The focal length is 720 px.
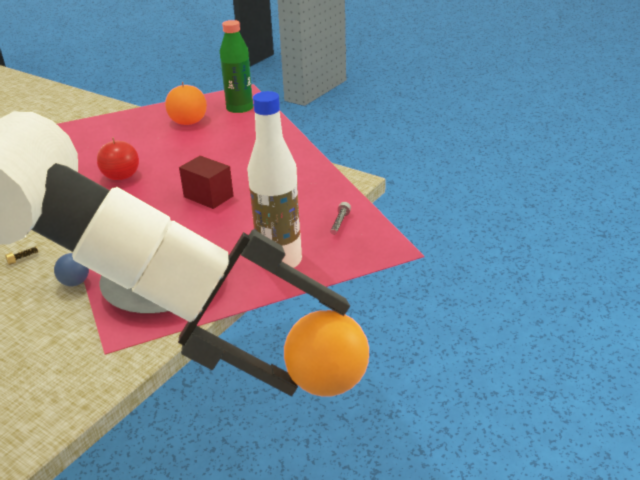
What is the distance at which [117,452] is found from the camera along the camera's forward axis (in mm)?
1565

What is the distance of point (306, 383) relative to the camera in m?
0.601

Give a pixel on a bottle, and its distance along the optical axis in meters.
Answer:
[274,180], 0.859 meters

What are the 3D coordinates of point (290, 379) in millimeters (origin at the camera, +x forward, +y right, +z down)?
(628, -26, 122)

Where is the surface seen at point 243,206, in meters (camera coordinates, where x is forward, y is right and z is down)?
(1.073, -0.114, -0.050)

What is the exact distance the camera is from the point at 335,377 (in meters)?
0.595

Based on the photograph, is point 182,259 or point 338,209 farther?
point 338,209

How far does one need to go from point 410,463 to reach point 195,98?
0.865 metres

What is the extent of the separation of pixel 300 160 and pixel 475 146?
163.6cm

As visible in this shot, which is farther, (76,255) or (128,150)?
(128,150)

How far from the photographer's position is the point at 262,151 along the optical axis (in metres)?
0.851

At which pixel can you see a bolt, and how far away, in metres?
[342, 212], 1.024 metres

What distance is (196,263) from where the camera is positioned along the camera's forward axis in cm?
57.3

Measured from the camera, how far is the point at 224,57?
1.295m

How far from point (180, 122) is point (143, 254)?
0.779m

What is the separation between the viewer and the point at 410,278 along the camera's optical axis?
6.684 feet

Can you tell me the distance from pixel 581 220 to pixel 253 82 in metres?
1.665

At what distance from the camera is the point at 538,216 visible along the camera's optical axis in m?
2.278

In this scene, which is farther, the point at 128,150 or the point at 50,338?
the point at 128,150
